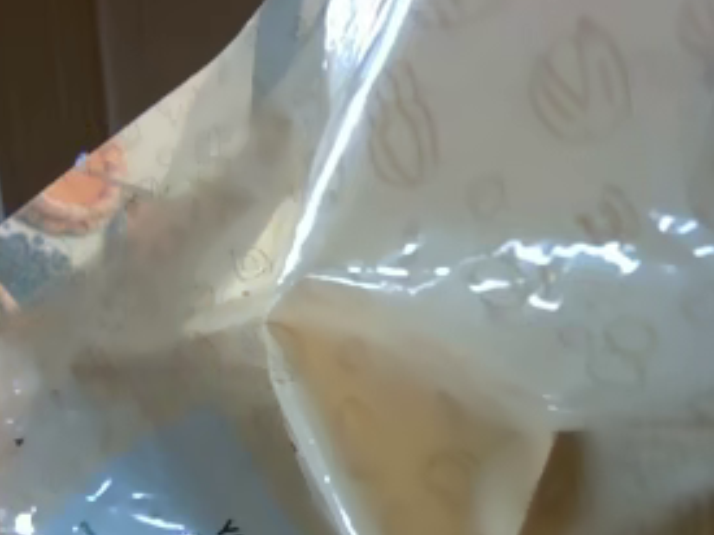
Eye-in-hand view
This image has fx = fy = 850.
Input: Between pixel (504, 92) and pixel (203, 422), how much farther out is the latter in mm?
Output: about 29mm
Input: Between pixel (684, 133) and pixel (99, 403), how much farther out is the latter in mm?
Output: about 44mm
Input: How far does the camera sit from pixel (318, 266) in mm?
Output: about 115mm
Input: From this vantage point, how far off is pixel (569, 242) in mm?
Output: about 104mm
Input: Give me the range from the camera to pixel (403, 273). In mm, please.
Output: about 112mm
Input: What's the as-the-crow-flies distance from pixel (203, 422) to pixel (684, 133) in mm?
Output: about 82mm
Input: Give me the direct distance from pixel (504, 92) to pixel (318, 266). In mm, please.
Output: about 34mm
